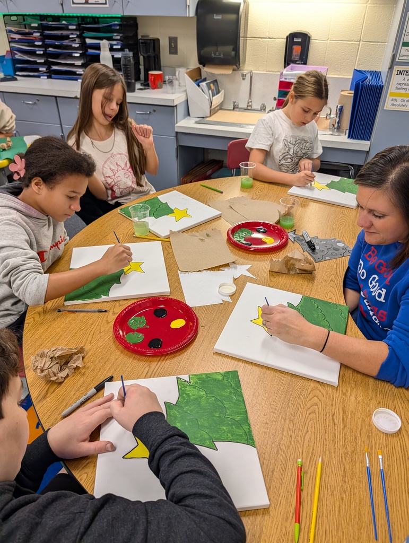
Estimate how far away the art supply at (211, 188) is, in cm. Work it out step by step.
Endpoints: (200, 184), (223, 192)
True size ~ 11.6 cm
Size in pixels = sqrt((223 - 200)**2 + (192 - 184)**2) = 24 px
Focal length ~ 380 px
Distance from the camera = focal length * true size / size in pixels = 380 * 11.6 / 24 = 183.7 cm
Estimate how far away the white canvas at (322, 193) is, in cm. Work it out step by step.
Endpoints: (288, 190), (356, 204)
True size ~ 33.5 cm
Size in pixels = sqrt((356 - 288)**2 + (204 - 190)**2) = 69 px
Distance from the camera = focal length * true size / size in pixels = 380 * 33.5 / 69 = 184.5 cm
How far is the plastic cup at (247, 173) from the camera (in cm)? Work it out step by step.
Endpoints: (248, 161), (248, 188)
True size ~ 13.2 cm
Size in pixels = 188 - 161 = 27 px
Distance from the camera = focal length * true size / size in pixels = 380 * 13.2 / 27 = 185.8 cm
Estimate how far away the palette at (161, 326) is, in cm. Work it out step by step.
Endpoints: (112, 326), (198, 326)
True size ~ 23.3 cm
Size in pixels = 198 - 112 = 86 px
Distance from the camera = focal length * true size / size in pixels = 380 * 23.3 / 86 = 103.0 cm
